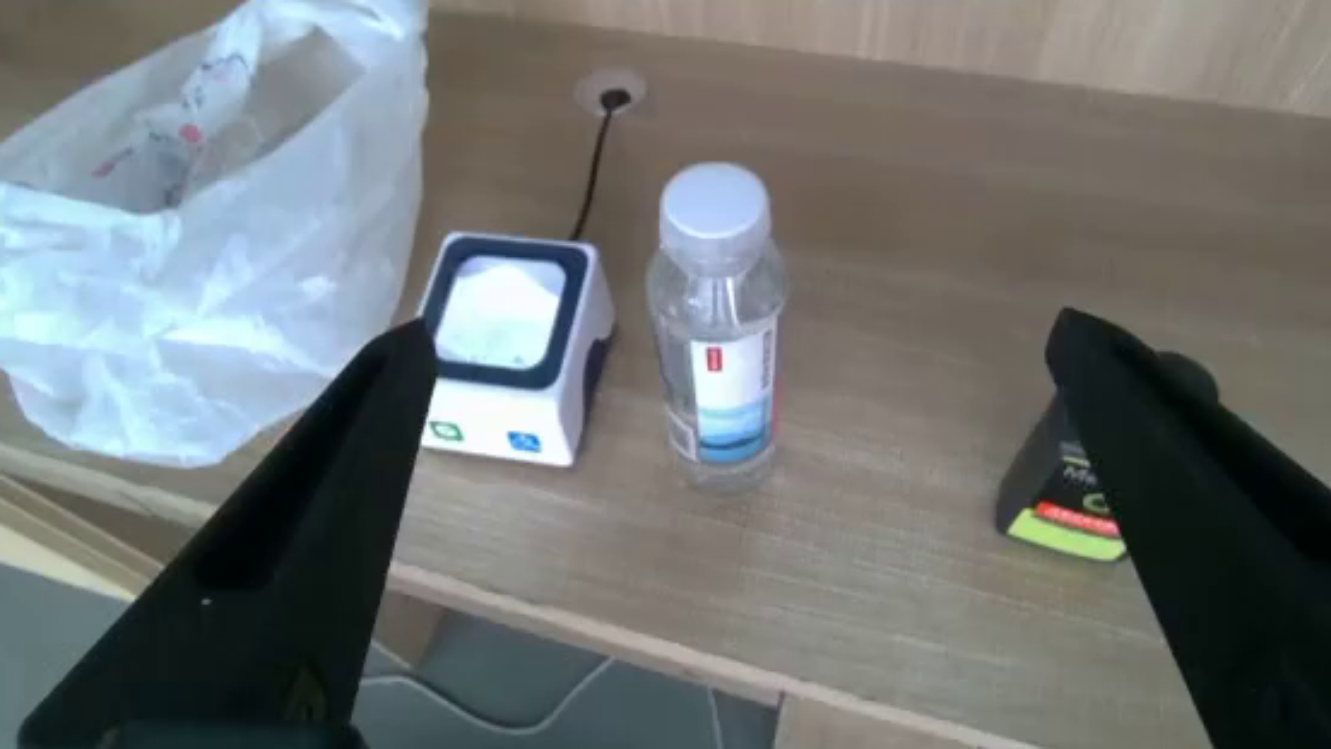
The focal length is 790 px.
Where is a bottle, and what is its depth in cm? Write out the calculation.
Pixel: (718, 270)
Opposite edges: (653, 327), (776, 327)
Size in the image = 776 - 653 = 123 px
Physical size: about 4.9 cm
Distance from the camera = focal length * physical size / size in the image = 790 * 4.9 / 123 = 31.5 cm
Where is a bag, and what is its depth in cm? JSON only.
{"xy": [162, 251], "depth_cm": 36.1}
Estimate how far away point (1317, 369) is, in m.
0.47
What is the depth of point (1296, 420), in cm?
44.9
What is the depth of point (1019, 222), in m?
0.53
